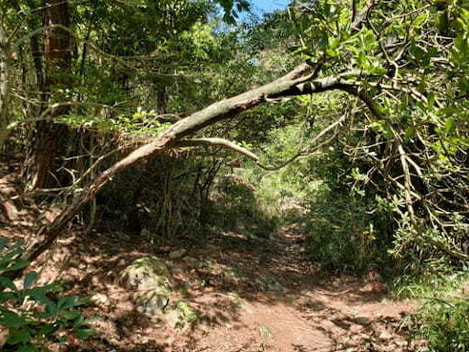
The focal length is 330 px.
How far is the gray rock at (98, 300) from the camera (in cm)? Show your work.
Endpoints: (90, 298), (109, 301)
True span ~ 21.1 cm
Span in the image = sqrt((109 - 90)**2 + (301 - 298)**2) = 19 px
Depth = focal length * true span / span in the image = 330 * 21.1 / 19 = 366.5 cm
